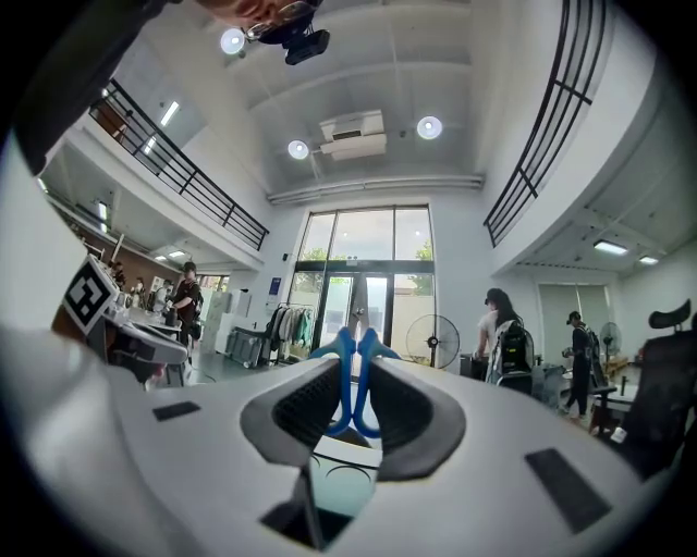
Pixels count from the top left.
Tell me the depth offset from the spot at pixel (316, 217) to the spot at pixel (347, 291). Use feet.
Approximately -3.6 feet.

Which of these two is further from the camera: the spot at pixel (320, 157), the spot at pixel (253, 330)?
The spot at pixel (320, 157).

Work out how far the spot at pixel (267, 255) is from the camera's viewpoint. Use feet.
Approximately 14.7 feet.

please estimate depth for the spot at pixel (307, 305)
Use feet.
Approximately 13.1 feet.

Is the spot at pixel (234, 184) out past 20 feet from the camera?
No.

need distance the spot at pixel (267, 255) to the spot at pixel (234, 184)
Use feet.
Approximately 7.4 feet.

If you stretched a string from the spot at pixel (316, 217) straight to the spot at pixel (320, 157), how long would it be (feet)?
Approximately 6.1 feet.

